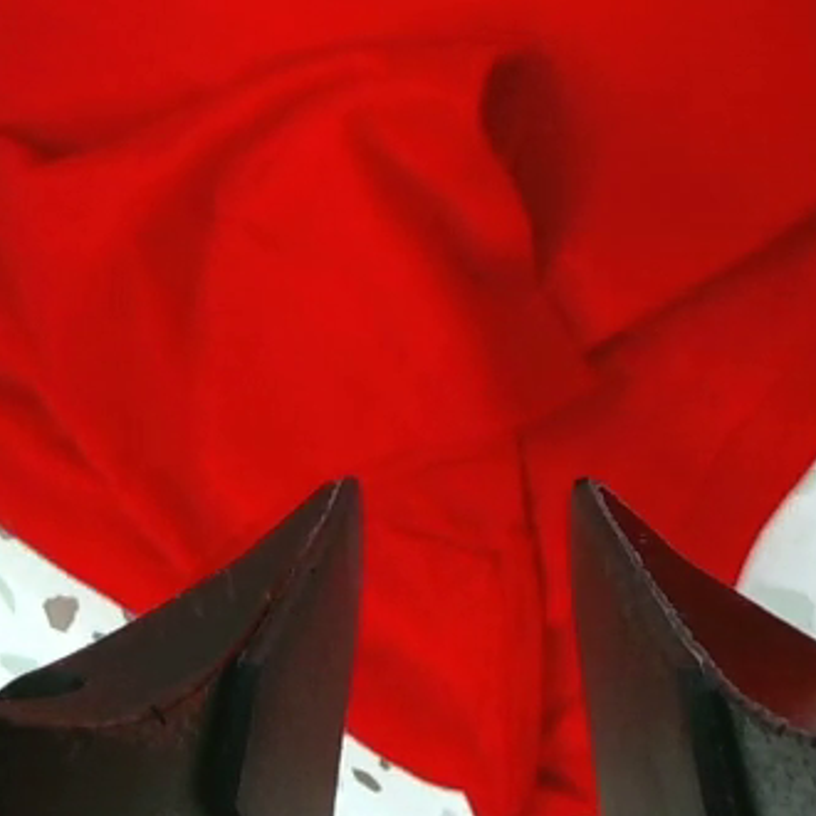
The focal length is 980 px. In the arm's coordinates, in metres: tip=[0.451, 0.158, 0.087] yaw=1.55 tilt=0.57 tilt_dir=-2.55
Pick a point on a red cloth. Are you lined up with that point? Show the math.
Red cloth: at (169, 154)
Going straight down, the gripper lands at: (568, 361)
Error right in the picture ≈ -0.088 m
Error up in the picture ≈ 0.038 m
Picture right, in the arm's axes = (cos(yaw), sin(yaw)) = (cos(1.55), sin(1.55)) = (0.021, 1.000)
Picture up, in the arm's axes = (-sin(yaw), cos(yaw)) = (-1.000, 0.021)
Move = error right * picture right + error up * picture up = -0.088 * (0.021, 1.000) + 0.038 * (-1.000, 0.021) = (-0.040, -0.087) m
Target = tip + move = (0.451, 0.158) + (-0.040, -0.087) = (0.411, 0.071) m
Distance to move = sqrt((-0.040)^2 + (-0.087)^2) = 0.096 m
Lined up (within 0.02 m)? 0.096 >= 0.02, so no
